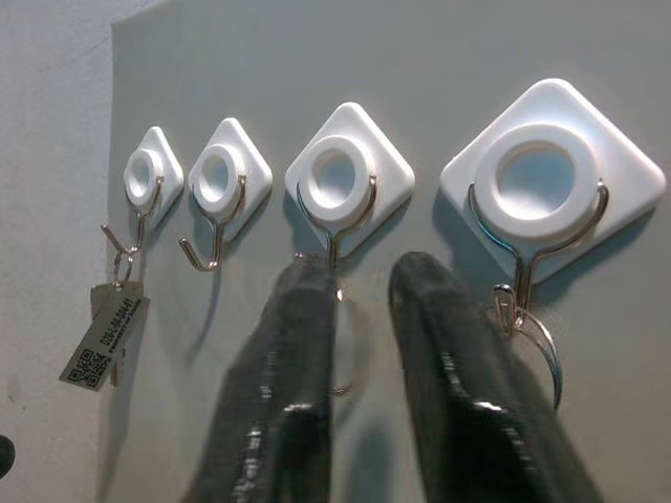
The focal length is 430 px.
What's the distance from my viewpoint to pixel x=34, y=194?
That's 34.6 cm.
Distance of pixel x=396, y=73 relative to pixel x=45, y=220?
31.8 cm or so.
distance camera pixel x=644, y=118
The camera is 9.7 cm from pixel x=644, y=118.
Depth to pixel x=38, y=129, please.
The camera is 33.6 cm from pixel x=38, y=129.
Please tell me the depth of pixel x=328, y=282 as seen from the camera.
Approximately 8.9 cm.
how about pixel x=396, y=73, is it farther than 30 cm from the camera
No.
